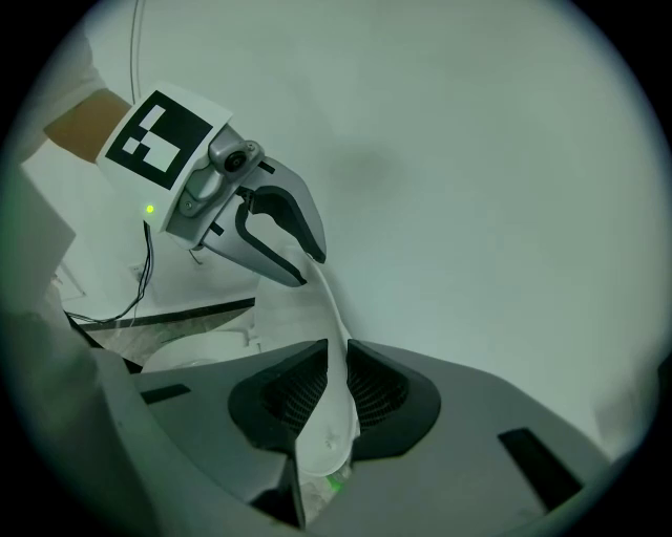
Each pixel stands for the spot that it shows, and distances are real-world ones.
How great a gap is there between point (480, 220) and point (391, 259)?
0.845 feet

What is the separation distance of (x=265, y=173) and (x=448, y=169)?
352 mm

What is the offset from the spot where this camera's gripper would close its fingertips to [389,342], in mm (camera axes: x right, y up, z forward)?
(184, -210, 382)

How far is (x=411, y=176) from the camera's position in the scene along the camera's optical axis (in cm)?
34.8

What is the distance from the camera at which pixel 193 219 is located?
3.73 inches

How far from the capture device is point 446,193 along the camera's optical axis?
281 mm

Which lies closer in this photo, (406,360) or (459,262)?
(406,360)

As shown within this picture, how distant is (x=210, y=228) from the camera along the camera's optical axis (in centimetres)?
10.5

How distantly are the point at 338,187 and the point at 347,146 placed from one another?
0.545 ft

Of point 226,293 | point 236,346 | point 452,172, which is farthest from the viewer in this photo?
point 226,293

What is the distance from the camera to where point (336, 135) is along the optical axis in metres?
0.51

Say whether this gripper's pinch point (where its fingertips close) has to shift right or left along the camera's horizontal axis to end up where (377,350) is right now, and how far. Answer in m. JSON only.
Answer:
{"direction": "right", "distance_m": 0.032}

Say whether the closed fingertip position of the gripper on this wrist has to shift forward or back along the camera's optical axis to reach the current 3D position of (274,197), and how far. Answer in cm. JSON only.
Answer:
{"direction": "forward", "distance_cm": 3.0}

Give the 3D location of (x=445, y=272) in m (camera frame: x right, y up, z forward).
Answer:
(0.243, -0.017, 0.313)

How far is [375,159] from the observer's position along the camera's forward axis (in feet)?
1.43

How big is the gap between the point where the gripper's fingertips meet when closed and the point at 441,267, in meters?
0.33

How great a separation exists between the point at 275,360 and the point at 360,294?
55.0 centimetres

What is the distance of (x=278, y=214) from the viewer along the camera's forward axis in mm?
161

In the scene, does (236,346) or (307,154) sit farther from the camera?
(307,154)

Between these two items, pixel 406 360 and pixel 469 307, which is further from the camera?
pixel 469 307

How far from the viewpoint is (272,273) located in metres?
0.14

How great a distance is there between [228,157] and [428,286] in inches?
16.75

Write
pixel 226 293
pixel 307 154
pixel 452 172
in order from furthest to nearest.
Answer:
pixel 226 293, pixel 307 154, pixel 452 172

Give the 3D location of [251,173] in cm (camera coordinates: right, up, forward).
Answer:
(-7.1, 7.7, 11.4)

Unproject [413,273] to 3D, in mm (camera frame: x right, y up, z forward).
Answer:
(201, -23, 393)

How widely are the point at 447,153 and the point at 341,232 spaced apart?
464 mm

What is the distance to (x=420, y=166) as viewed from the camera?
318 millimetres
